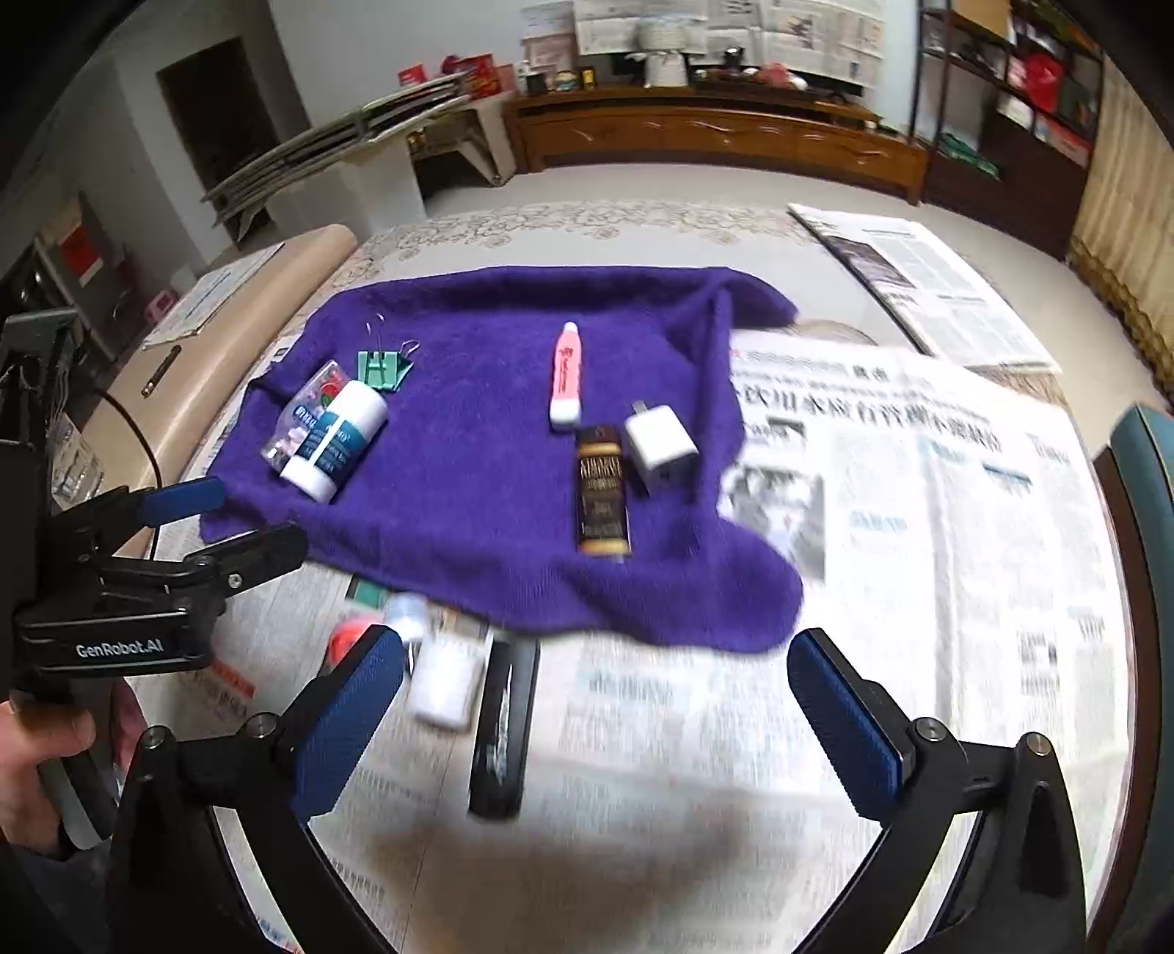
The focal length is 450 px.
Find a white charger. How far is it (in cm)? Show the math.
Position in the image: (661, 445)
Edge pixels: (630, 458), (685, 429)
Span in the image = sqrt((685 - 630)**2 + (458 - 429)**2) = 62 px
Physical span ~ 2.8 cm
Depth = focal length * physical span / span in the image = 450 * 2.8 / 62 = 20.3 cm
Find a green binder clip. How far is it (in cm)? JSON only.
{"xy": [384, 368], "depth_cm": 27.8}
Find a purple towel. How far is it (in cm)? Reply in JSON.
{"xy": [500, 514], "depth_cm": 22.1}
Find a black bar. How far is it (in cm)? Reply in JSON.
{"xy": [503, 727], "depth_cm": 16.1}
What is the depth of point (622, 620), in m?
0.18
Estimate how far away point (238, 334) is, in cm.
34.4
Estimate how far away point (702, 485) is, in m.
0.18
